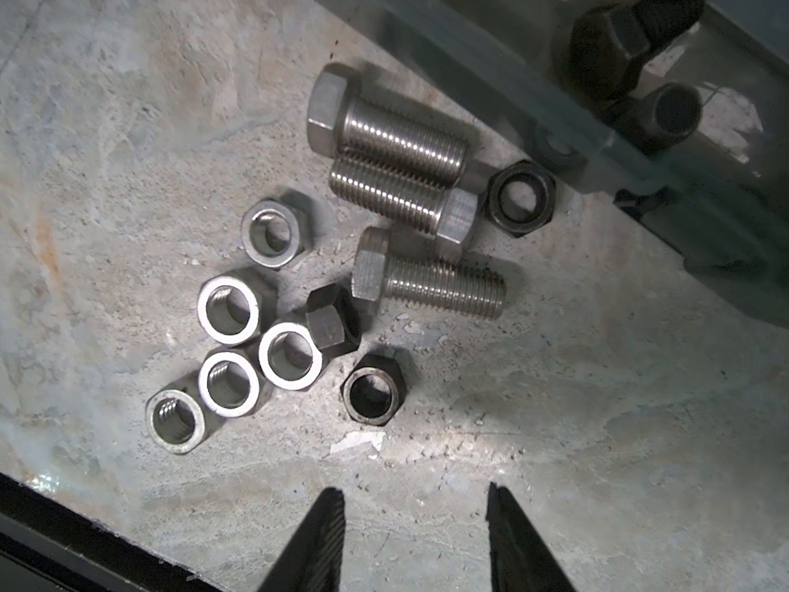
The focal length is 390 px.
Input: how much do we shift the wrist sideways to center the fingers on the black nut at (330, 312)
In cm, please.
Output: 2.4 left
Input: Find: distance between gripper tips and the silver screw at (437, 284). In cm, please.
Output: 6.0
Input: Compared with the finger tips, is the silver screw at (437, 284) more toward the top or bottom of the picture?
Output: Top
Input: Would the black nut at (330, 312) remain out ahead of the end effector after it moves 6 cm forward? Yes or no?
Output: No
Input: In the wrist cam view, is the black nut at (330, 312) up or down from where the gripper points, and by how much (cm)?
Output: 2.6 up
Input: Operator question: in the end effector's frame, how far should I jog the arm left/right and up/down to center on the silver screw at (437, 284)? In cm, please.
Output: 1.0 right, 3.4 up
